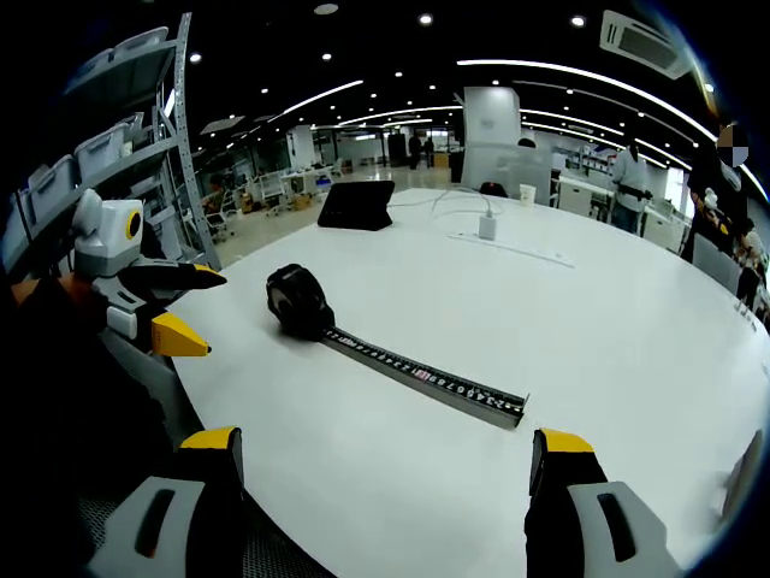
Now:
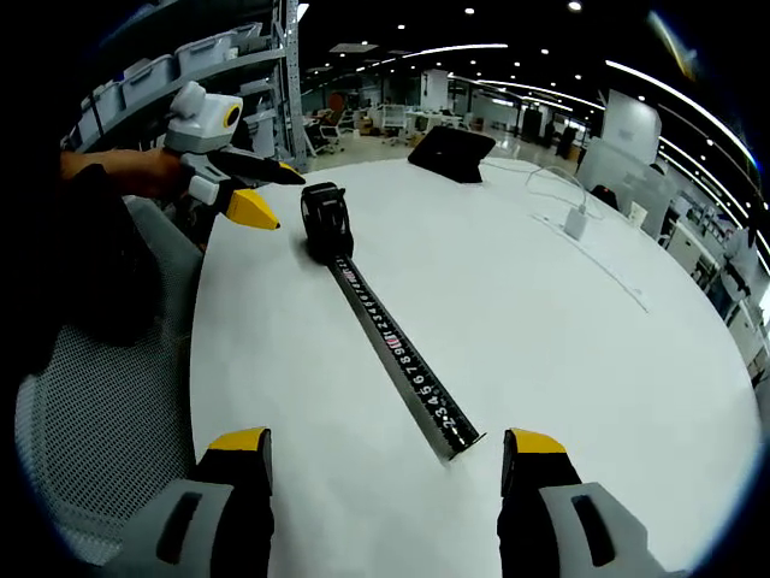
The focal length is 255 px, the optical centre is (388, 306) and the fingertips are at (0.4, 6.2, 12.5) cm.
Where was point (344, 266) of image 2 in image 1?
[337, 336]
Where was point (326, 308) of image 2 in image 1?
[342, 377]
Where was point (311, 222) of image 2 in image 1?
[285, 308]
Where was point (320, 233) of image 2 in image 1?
[299, 314]
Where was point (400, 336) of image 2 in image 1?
[424, 368]
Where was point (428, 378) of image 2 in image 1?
[466, 385]
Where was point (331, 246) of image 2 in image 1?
[315, 322]
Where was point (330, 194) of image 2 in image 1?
[300, 275]
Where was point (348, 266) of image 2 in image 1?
[340, 335]
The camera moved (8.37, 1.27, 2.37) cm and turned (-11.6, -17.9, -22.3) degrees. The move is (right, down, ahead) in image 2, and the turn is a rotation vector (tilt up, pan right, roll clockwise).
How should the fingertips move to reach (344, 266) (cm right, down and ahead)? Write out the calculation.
In image 1: (337, 336)
Lens distortion: small
Corrected for the turn = (337, 336) rotated by (11.6, 17.9, 22.3) degrees = (418, 279)
Disparity in x = 418 - 344 = 74 px
Pixels from centre = 418 - 388 = 30 px
Depth = (focal length * move right - pixels from centre * move ahead) / disparity = (255 * 8.37 - 30 * 2.37) / 74 = (2134.35 - 71.1) / 74 = 2063.25 / 74 = 27.9 cm
Right of the camera = (x - centre x) * depth / focal length = (344 - 388) * 27.9 / 255 = -4.8 cm
Down from the camera = (y - centre y) * depth / focal length = (266 - 306) * 27.9 / 255 = -4.4 cm
Offset = (right, down, depth) - fingertips = (-4.8, -4.4, 27.9) - (0.4, 6.2, 12.5) = (-5.2, -10.6, 15.4) cm
Is that point where the fingertips would close? no
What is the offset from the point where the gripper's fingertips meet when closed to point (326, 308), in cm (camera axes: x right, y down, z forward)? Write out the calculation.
In image 1: (342, 377)
Lens distortion: small
Corrected for the turn = (342, 377) rotated by (11.6, 17.9, 22.3) degrees = (408, 317)
Disparity in x = 408 - 326 = 82 px
Pixels from centre = 408 - 388 = 20 px
Depth = (focal length * move right - pixels from centre * move ahead) / disparity = (255 * 8.37 - 20 * 2.37) / 82 = (2134.35 - 47.4) / 82 = 2086.95 / 82 = 25.5 cm
Right of the camera = (x - centre x) * depth / focal length = (326 - 388) * 25.5 / 255 = -6.2 cm
Down from the camera = (y - centre y) * depth / focal length = (308 - 306) * 25.5 / 255 = 0.2 cm
Offset = (right, down, depth) - fingertips = (-6.2, 0.2, 25.5) - (0.4, 6.2, 12.5) = (-6.6, -6.0, 13.0) cm
Is that point where the fingertips would close? no
